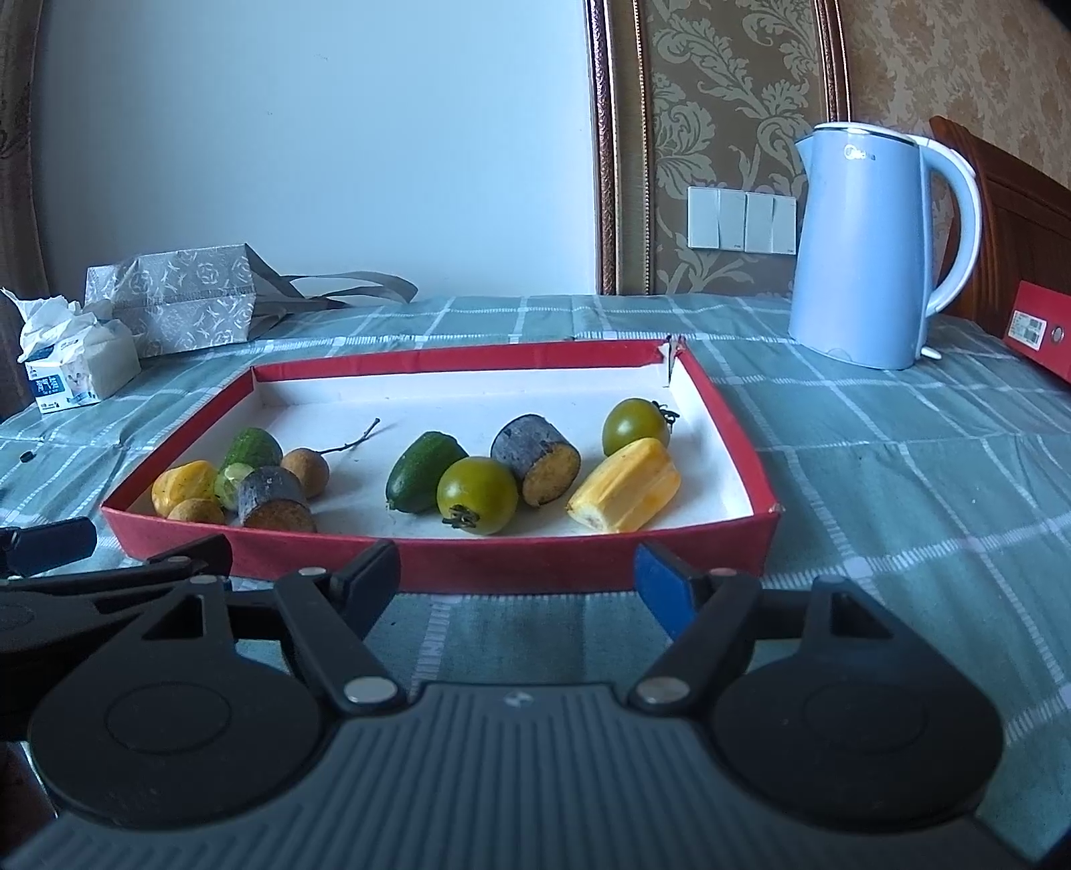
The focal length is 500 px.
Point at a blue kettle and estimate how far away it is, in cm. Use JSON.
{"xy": [864, 294], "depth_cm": 36.9}
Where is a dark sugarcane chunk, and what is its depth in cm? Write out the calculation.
Pixel: (544, 463)
Opposite edges: (503, 427), (565, 491)
Size in pixels = √((565 - 503)² + (491 - 427)²) = 89 px
Actual size ≈ 4.2 cm
Distance from the camera = focal length × actual size / size in pixels = 500 × 4.2 / 89 = 23.6 cm
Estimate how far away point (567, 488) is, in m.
0.234
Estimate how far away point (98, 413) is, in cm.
38.0
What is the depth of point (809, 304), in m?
0.424
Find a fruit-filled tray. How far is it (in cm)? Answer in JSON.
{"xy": [462, 394], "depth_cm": 34.3}
